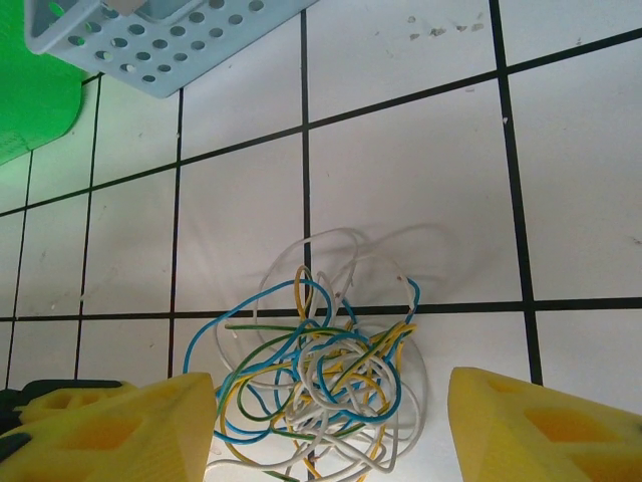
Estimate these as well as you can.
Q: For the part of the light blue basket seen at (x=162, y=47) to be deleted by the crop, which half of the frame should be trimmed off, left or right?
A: Left
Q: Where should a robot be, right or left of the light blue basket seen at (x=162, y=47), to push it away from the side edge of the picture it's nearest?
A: Left
